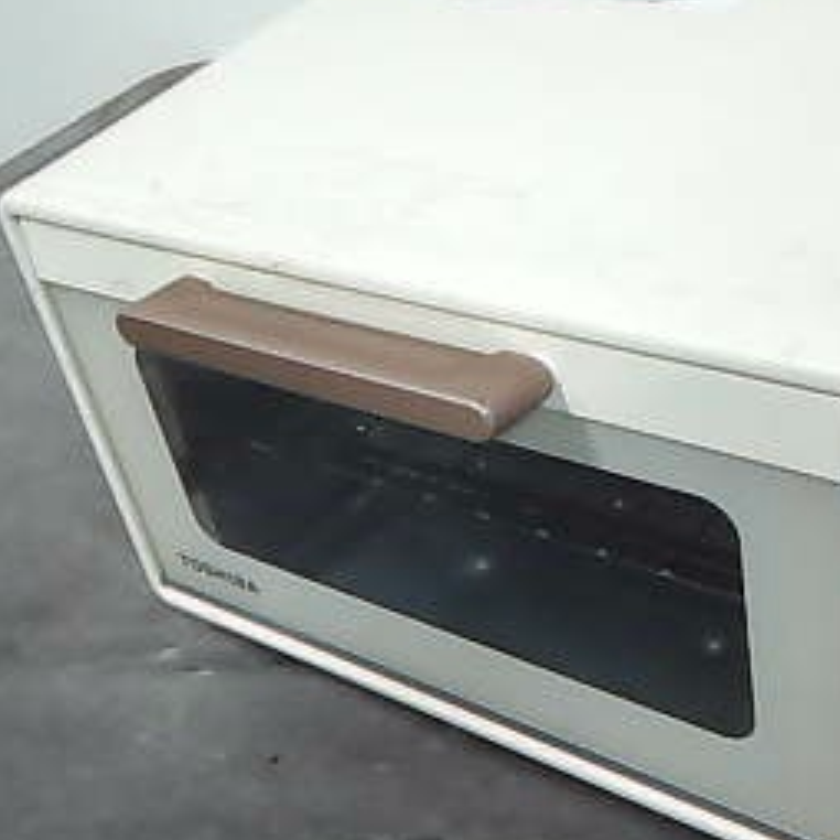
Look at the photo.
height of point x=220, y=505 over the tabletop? 8 cm
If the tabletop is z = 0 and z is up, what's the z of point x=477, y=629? 7 cm
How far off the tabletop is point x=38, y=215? 20 cm
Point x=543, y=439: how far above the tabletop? 16 cm
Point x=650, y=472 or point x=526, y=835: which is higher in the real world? point x=650, y=472
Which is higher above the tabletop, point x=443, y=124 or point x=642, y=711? point x=443, y=124
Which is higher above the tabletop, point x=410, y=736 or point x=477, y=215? point x=477, y=215
